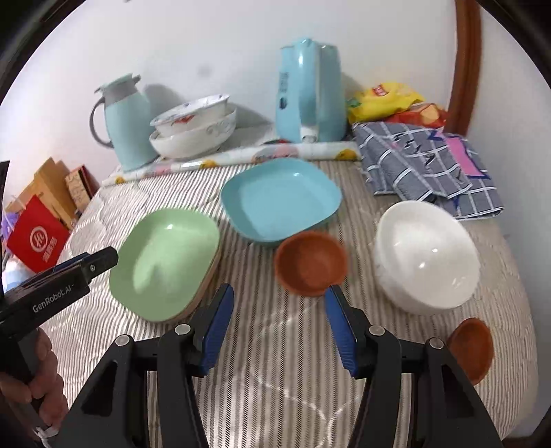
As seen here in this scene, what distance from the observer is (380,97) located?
0.338 metres

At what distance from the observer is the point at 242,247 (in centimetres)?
25.4

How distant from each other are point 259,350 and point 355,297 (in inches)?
4.29

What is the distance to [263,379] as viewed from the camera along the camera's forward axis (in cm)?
16.0

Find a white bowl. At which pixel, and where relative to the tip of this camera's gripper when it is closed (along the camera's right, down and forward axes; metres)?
(427, 258), offset (0.163, -0.010, 0.064)

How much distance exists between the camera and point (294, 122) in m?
0.343

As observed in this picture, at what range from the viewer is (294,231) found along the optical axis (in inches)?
9.97

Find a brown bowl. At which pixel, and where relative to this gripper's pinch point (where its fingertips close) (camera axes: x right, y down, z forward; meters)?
[310,264], offset (0.031, -0.006, 0.092)

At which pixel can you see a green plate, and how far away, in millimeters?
[165,262], 240 millimeters

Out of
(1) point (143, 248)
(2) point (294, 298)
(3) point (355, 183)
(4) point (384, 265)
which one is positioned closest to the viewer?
(4) point (384, 265)

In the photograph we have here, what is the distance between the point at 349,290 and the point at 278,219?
12.4cm

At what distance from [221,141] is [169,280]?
27.7 cm

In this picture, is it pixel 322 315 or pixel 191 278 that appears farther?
pixel 191 278

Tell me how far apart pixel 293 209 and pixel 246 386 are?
0.215m

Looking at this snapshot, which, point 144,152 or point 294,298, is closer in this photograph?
point 294,298

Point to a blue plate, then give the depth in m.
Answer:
(281,198), 0.290 m

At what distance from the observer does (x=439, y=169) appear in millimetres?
265

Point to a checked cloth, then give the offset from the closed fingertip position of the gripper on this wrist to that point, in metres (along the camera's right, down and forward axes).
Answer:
[427,162], offset (0.240, -0.154, 0.140)

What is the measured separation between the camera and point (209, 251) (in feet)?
0.770

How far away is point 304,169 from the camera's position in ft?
0.996

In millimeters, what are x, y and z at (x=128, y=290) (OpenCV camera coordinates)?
(-188, 69, 207)

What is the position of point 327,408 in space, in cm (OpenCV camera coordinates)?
(4.2, 15.2, 13.6)
